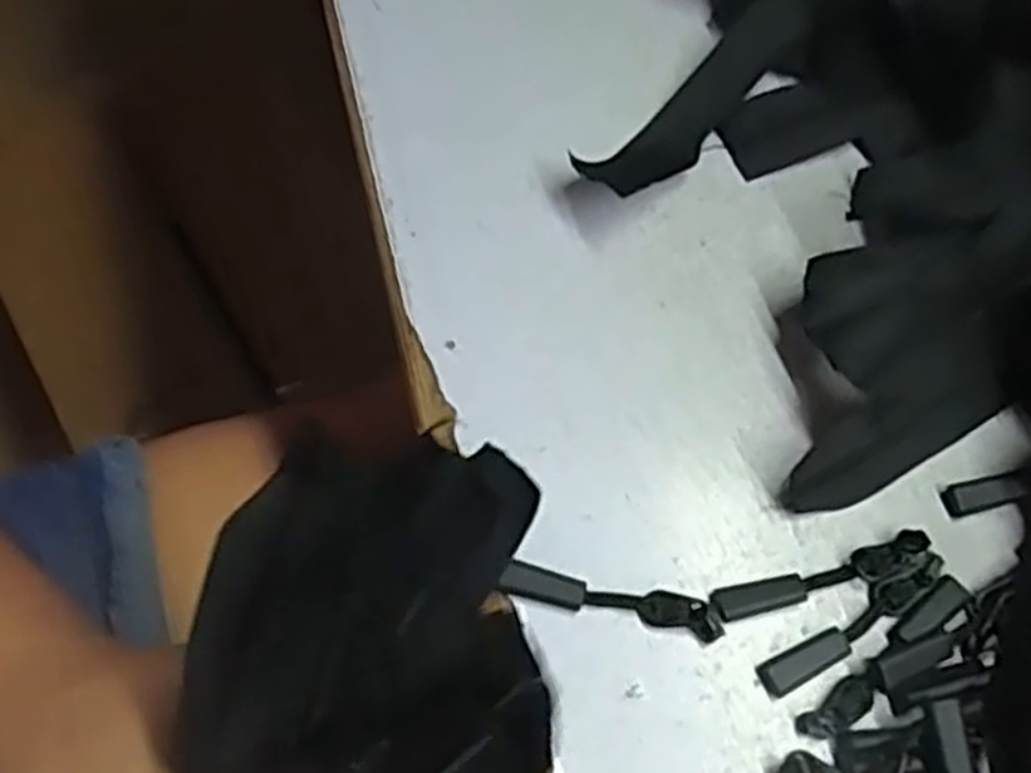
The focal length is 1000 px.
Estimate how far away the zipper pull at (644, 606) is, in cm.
26.2
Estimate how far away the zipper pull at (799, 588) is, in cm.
26.9
